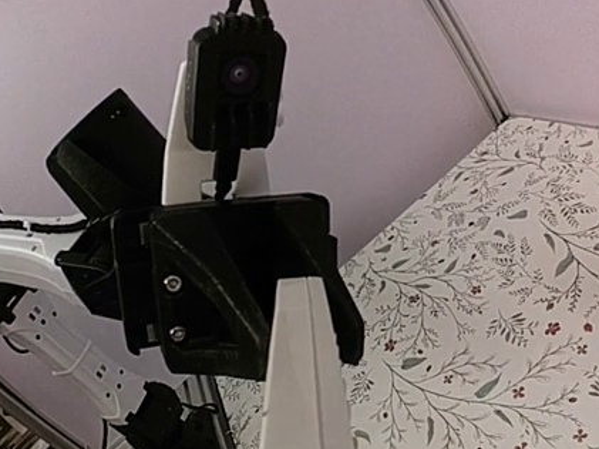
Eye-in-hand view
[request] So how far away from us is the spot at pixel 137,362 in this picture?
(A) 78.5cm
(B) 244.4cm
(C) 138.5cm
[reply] A
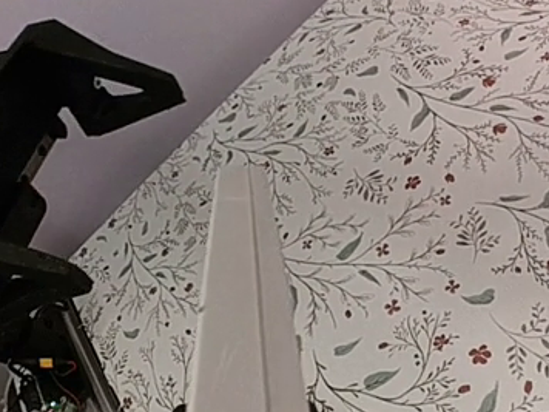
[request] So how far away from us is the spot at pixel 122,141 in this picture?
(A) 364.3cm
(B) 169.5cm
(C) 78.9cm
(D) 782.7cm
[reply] C
